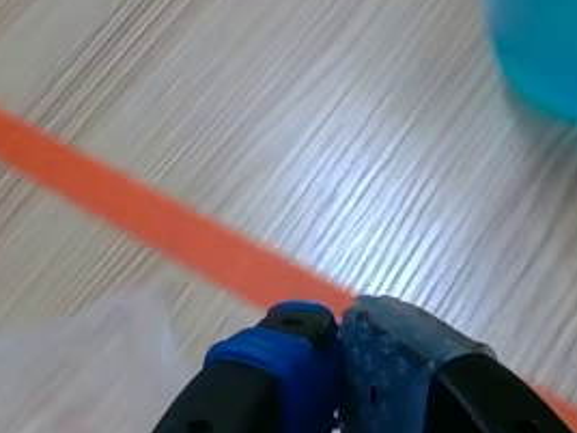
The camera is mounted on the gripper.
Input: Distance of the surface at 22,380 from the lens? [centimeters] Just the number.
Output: 28.2
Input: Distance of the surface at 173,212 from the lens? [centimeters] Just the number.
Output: 30.3
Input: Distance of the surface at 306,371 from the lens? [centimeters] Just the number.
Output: 10.5
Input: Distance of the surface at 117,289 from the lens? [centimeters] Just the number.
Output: 29.2
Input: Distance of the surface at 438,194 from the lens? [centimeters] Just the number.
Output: 27.5
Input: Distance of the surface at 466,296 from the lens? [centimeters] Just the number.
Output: 25.2
